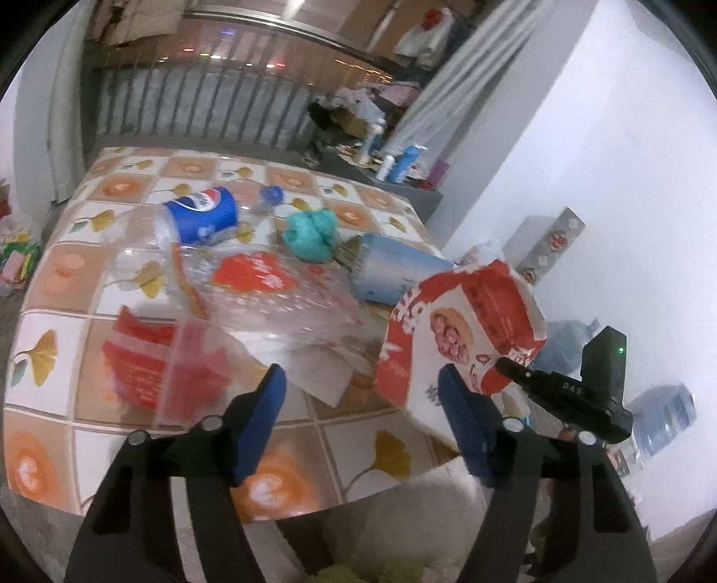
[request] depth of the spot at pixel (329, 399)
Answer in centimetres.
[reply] 22
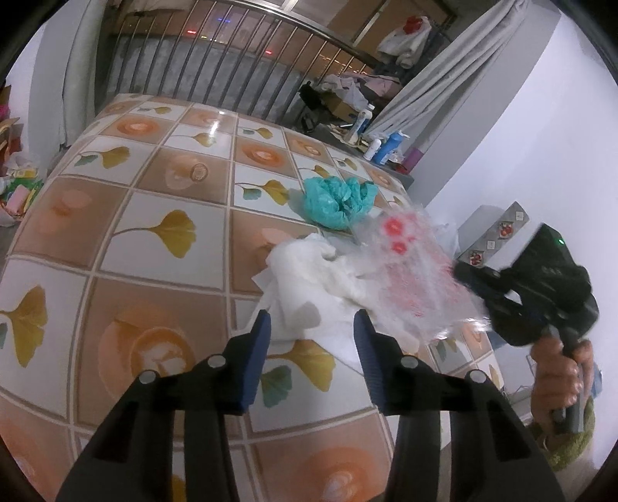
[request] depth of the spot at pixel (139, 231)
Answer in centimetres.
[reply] 15
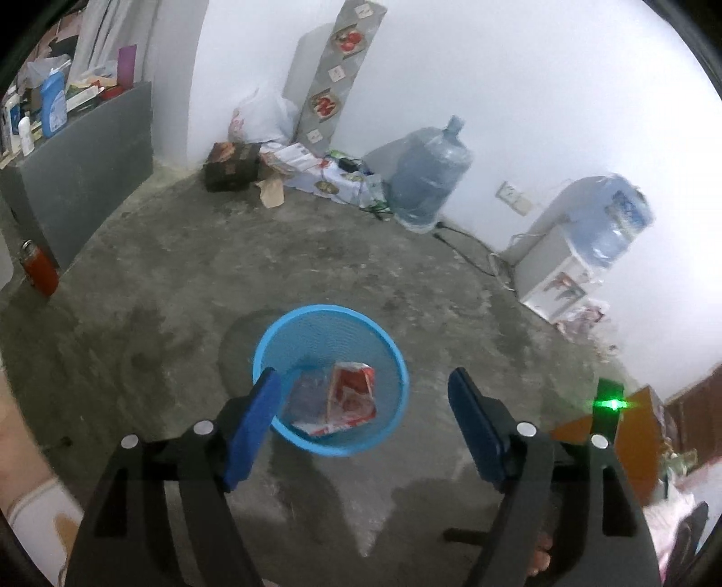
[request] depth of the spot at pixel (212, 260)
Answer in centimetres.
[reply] 69
